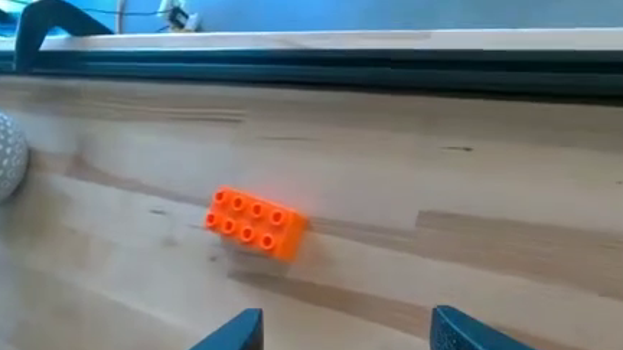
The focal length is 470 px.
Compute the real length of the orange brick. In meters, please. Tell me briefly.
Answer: 0.067 m, roughly.
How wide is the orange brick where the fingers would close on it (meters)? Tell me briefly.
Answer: Around 0.031 m, I'd say.
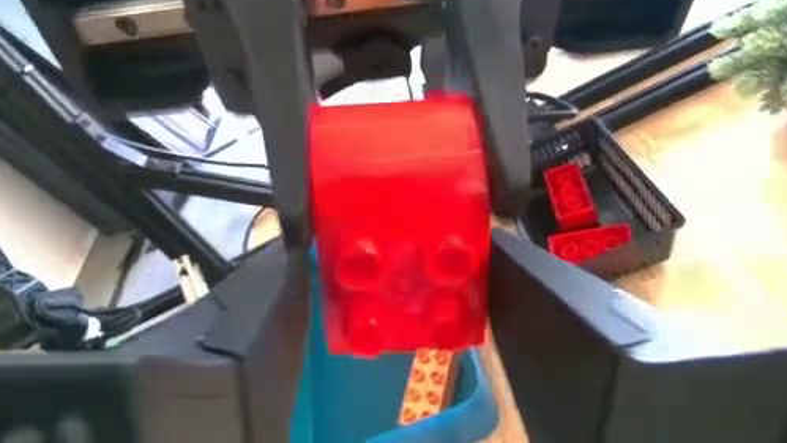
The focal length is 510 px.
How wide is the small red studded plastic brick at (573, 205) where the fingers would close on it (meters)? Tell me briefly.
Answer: Around 0.037 m, I'd say.
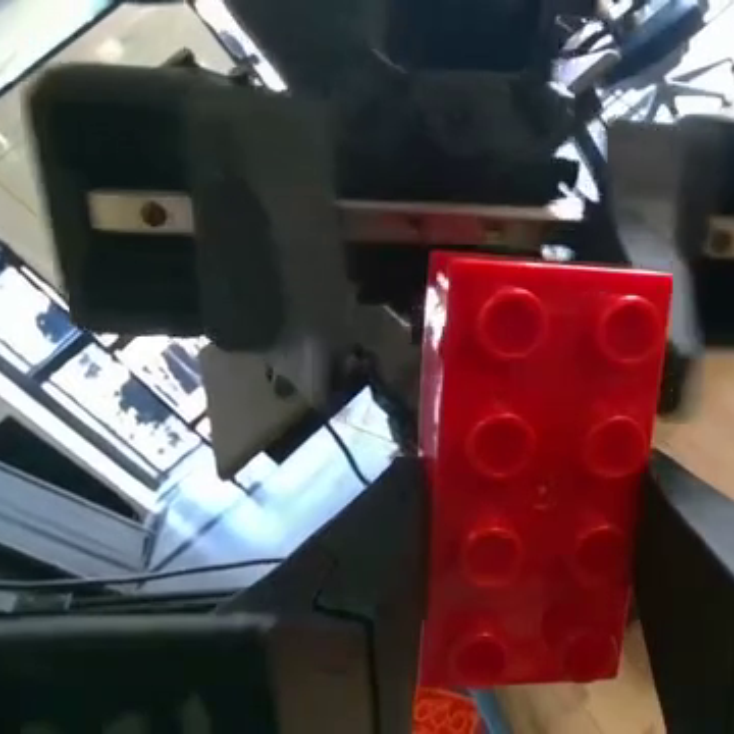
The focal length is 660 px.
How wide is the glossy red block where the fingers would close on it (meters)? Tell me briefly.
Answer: Around 0.030 m, I'd say.
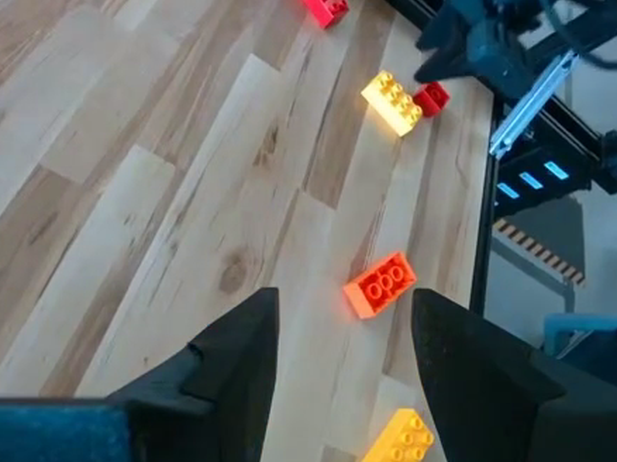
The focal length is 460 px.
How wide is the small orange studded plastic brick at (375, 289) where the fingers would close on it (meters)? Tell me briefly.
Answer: Around 0.034 m, I'd say.
